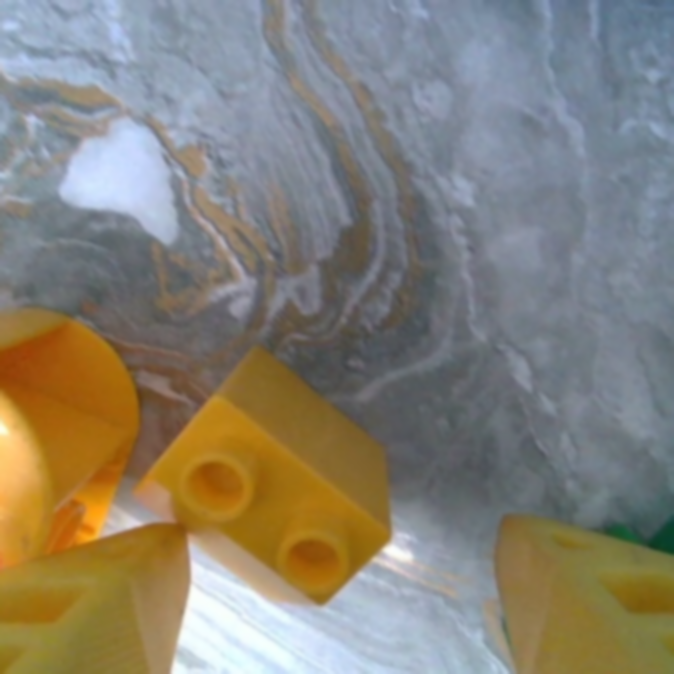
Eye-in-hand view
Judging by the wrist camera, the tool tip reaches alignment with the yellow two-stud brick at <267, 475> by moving up.
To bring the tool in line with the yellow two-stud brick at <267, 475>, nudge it left.
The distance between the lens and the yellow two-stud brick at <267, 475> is 3 inches.
